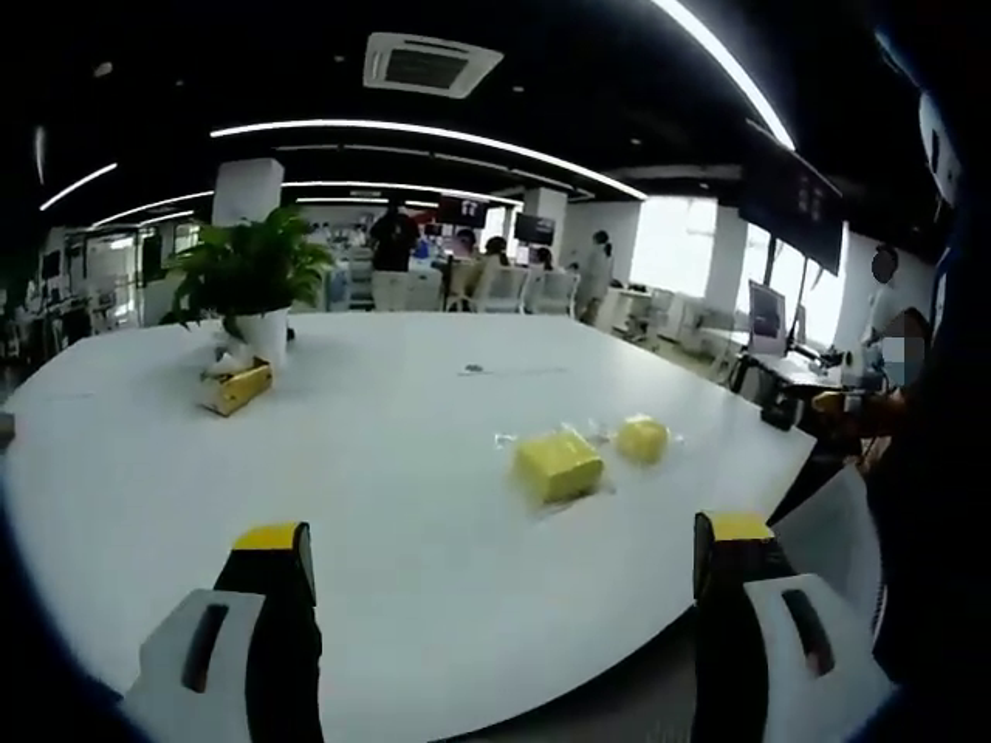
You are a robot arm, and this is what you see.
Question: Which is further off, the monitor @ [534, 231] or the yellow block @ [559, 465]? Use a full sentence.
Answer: Comparing how far the monitor @ [534, 231] and the yellow block @ [559, 465] are from the camera, the farther is the monitor.

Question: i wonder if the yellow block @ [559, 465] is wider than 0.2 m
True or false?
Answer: False

